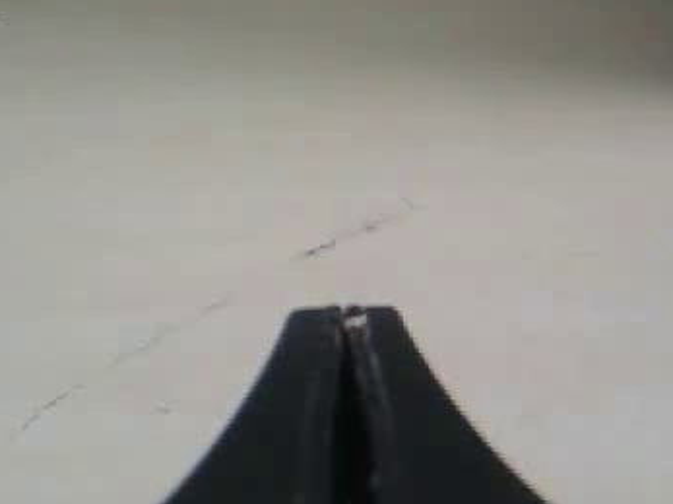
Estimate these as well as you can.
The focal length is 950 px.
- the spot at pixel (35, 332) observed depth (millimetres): 365
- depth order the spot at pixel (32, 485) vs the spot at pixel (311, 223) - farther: spot at pixel (311, 223)
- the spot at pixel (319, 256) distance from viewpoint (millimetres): 390
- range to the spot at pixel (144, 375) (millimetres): 348
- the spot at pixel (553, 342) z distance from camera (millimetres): 353
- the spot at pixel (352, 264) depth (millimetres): 385
